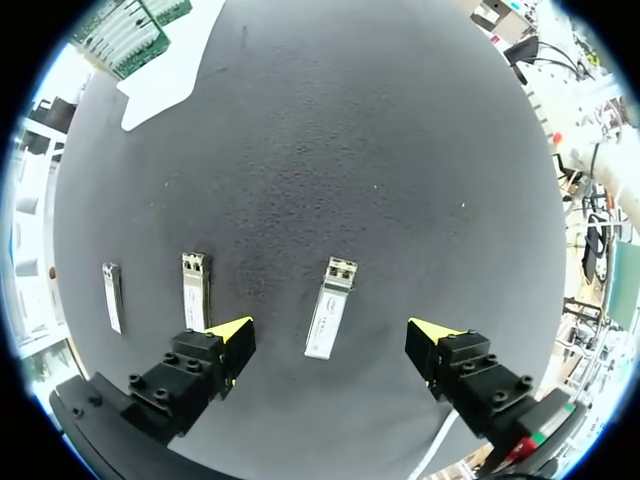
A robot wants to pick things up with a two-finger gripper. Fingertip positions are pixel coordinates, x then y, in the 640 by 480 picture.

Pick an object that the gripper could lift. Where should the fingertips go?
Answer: [[294, 303], [360, 317]]

